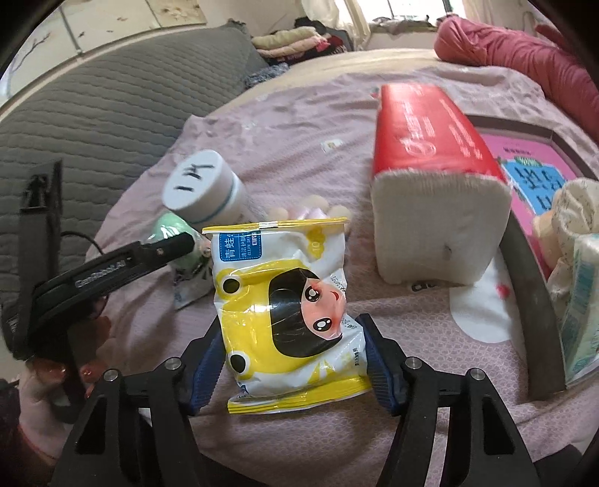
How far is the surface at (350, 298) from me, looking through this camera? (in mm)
It's roughly 152 millimeters from the lens.
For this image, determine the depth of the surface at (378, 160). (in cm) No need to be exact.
The depth is 10 centimeters.
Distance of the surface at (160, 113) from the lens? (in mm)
Its depth is about 624 millimeters.
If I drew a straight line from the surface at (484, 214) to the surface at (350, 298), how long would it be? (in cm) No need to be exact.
About 10 centimeters, straight-line.
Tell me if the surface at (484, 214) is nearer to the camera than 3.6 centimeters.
no
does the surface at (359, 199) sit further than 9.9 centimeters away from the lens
yes
